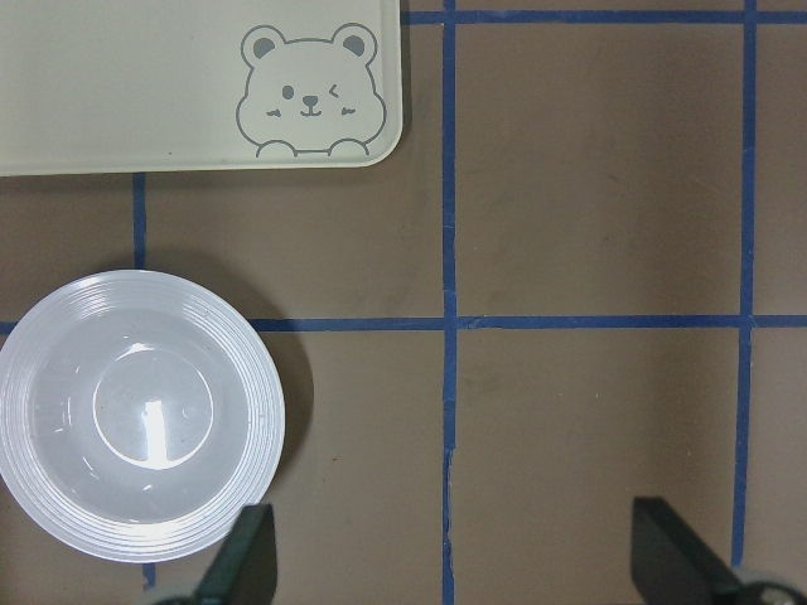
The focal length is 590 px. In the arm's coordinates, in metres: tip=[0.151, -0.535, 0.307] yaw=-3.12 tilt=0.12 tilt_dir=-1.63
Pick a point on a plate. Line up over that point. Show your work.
Plate: pixel (141, 396)
Spot straight below the gripper: (419, 377)
Offset right in the image ~ -0.222 m
Offset up in the image ~ -0.008 m
Image right, in the arm's axes = (cos(yaw), sin(yaw)) = (cos(-3.12), sin(-3.12)) = (-1.000, -0.022)
Image up, in the arm's axes = (-sin(yaw), cos(yaw)) = (0.022, -1.000)
Move = offset right * image right + offset up * image up = -0.222 * (-1.000, -0.022) + (-0.008) * (0.022, -1.000) = (0.222, 0.013) m
Target = tip + move = (0.151, -0.535) + (0.222, 0.013) = (0.373, -0.522) m
Distance to move = sqrt(0.222**2 + 0.013**2) = 0.222 m
Lined up to begin with (within 0.02 m)? 0.222 >= 0.02, so no
